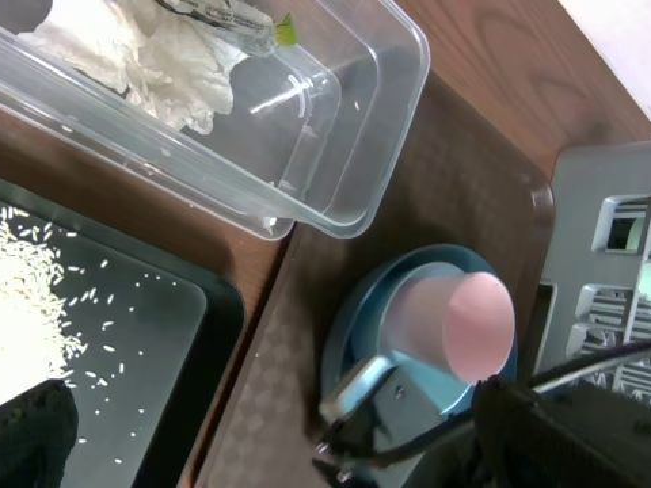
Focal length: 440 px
Question: Which way, right or left in the image, would the pink cup be shoved if the white tissue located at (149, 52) were pushed straight into it?
Answer: right

Question: If the image were rotated a full 360 degrees, which side would the white tissue be on, right or left?
Answer: left

Question: If the camera had to dodge the pink cup, which way should it dodge, left or right?
Answer: left

